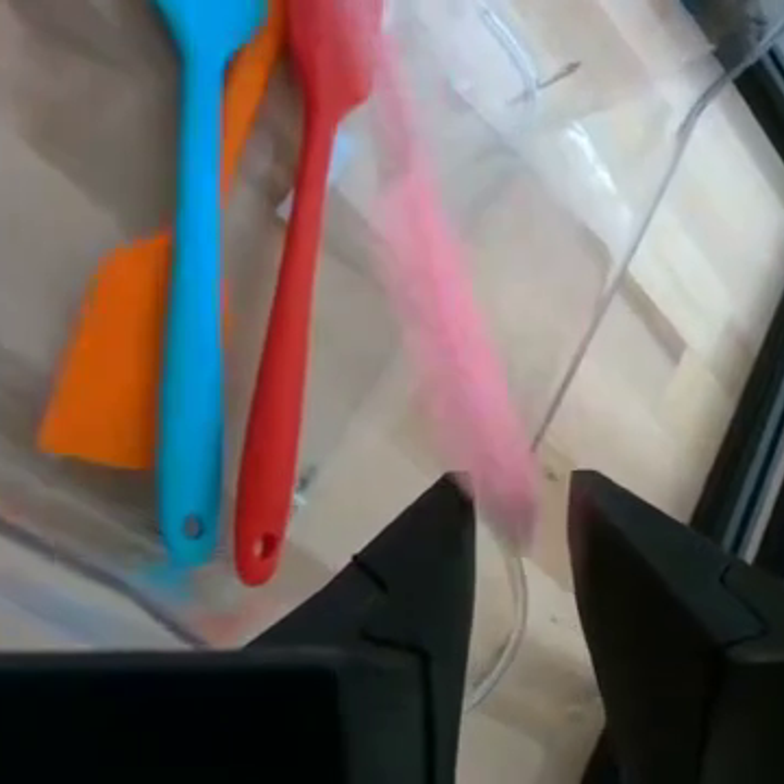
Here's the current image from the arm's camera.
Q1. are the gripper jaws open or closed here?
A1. The jaws are open, with a gap between them.

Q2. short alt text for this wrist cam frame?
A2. Gripper above colorful kitchen utensils

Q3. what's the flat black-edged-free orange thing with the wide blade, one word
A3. Spatula

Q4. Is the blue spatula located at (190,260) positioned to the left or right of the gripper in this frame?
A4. left

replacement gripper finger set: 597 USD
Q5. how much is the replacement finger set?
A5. The replacement finger set costs 597 USD.

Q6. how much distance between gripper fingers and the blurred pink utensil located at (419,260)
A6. 155mm

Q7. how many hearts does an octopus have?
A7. An octopus has three hearts.

